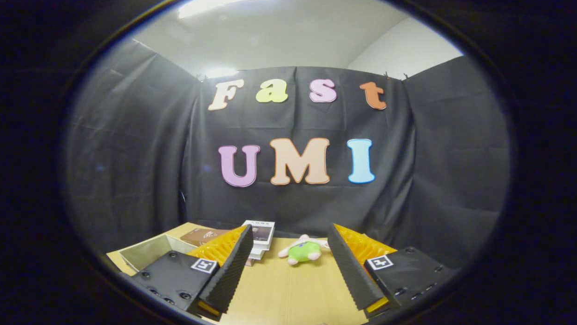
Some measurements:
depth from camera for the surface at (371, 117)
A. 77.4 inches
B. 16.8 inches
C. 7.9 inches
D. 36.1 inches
D
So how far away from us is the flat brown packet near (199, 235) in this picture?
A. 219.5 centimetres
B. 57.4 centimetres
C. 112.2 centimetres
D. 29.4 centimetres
B
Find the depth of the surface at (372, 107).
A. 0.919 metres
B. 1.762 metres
A
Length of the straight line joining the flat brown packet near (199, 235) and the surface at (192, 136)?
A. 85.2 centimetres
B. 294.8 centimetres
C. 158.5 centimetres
A
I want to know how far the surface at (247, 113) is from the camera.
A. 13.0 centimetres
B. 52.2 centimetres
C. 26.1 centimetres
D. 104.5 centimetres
D
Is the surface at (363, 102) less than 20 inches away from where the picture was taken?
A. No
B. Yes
A
